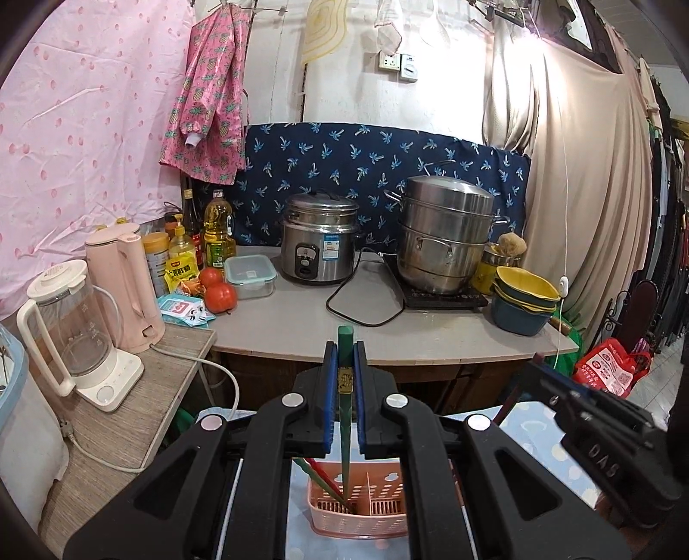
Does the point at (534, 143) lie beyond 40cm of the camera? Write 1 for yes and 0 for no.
1

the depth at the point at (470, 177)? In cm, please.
93.6cm

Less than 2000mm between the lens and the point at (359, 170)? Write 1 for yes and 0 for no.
1

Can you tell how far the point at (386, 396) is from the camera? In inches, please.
3.1in

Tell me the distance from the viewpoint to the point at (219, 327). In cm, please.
58.7cm

